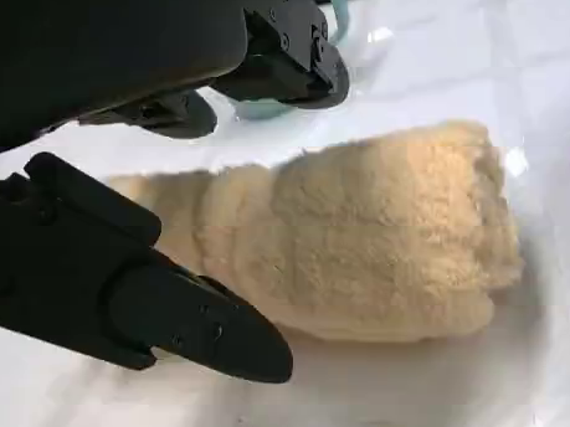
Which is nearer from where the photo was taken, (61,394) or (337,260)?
(337,260)

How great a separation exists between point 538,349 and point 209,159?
23.4 centimetres

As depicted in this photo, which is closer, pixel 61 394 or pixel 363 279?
pixel 363 279

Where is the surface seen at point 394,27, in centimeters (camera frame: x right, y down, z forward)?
(8.0, -13.6, 35.5)

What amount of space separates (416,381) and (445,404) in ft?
0.04

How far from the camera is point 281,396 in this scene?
6.71 inches

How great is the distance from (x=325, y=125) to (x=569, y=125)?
5.05 inches

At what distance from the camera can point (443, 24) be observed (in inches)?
12.75

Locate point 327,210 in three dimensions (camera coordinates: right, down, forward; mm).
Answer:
(11, -1, 137)

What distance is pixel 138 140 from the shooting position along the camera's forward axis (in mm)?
420

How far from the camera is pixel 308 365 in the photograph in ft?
0.57

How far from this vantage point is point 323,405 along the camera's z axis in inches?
6.35

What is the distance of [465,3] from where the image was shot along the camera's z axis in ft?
1.09

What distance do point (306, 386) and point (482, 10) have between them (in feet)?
0.88

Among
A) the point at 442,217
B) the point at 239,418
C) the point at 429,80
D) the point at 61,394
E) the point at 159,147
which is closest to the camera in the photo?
the point at 442,217

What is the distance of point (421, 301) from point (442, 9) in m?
0.28

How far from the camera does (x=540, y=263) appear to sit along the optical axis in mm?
166

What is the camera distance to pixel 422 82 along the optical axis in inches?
11.03

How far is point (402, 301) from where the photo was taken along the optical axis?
0.422 feet

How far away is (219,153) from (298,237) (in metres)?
0.20

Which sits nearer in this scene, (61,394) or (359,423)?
(359,423)

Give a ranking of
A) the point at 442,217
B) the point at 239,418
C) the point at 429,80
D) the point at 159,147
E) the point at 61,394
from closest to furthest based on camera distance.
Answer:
the point at 442,217 → the point at 239,418 → the point at 61,394 → the point at 429,80 → the point at 159,147

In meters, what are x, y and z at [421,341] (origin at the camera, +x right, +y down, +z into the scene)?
(0.044, 0.042, 0.163)
